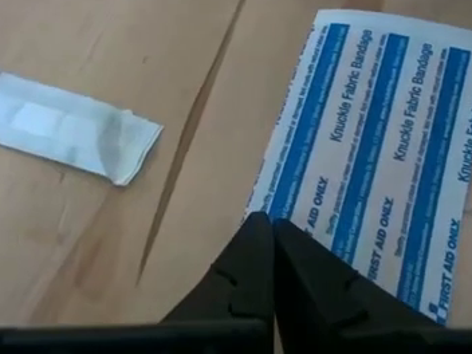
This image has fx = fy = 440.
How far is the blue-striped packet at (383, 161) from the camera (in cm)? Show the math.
True size ≈ 5.5 cm
Edge pixels: (269, 138), (470, 179)
Apparent size = √((470 − 269)² + (179 − 138)²) = 205 px
Distance from the camera = focal length × true size / apparent size = 440 × 5.5 / 205 = 11.8 cm
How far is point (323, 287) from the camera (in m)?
0.07
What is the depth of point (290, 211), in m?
0.11
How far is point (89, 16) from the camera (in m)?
0.14
